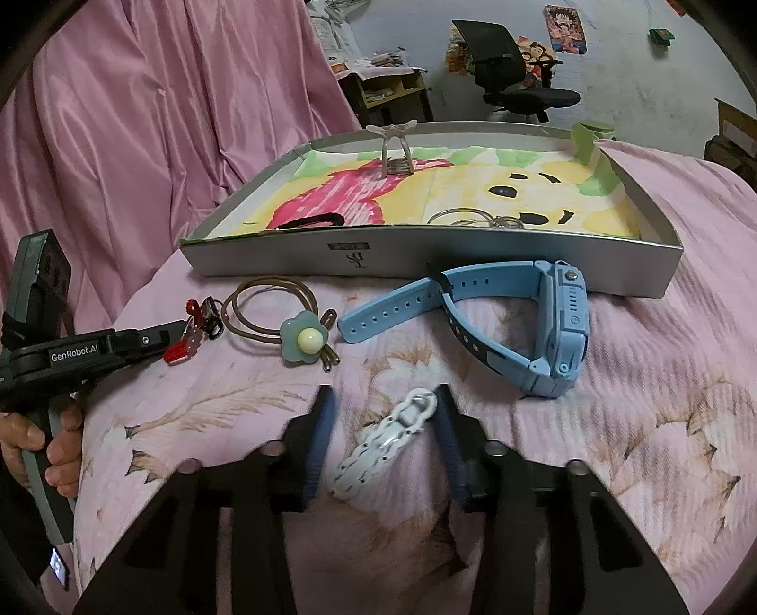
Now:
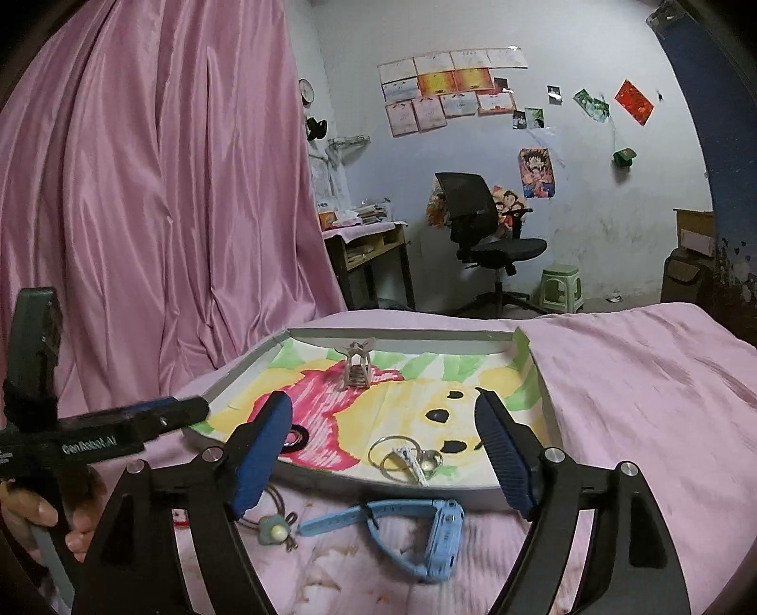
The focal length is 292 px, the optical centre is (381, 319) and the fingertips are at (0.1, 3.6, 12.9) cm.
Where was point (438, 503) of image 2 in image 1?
[542, 264]
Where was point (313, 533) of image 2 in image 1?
[362, 336]
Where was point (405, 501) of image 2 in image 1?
[494, 264]
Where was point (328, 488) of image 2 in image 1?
[379, 270]
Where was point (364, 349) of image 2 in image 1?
[404, 130]
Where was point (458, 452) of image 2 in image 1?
[540, 224]
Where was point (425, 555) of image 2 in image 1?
[542, 340]
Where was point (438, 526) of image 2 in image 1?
[557, 288]
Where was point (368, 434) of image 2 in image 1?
[422, 209]
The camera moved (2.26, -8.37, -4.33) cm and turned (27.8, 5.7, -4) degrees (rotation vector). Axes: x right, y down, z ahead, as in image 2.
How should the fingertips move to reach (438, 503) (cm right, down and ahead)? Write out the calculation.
Same point in image 1: (542, 264)
Lens distortion: too large to triangulate
Depth: about 15.9 cm
Right of the camera: about 3.7 cm
Down from the camera: about 12.0 cm
Offset = (right, down, depth) - fingertips = (3.7, 12.0, 15.9) - (0.1, 3.6, 12.9) = (3.6, 8.4, 3.0) cm
Would closing now pinch that exact spot? no
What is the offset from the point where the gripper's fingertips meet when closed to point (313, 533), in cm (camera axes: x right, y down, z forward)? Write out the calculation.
Same point in image 1: (362, 336)
Lens distortion: too large to triangulate
Depth: about 16.0 cm
Right of the camera: about -4.7 cm
Down from the camera: about 15.1 cm
Offset = (right, down, depth) - fingertips = (-4.7, 15.1, 16.0) - (0.1, 3.6, 12.9) = (-4.8, 11.5, 3.1) cm
Would closing now pinch that exact spot? no
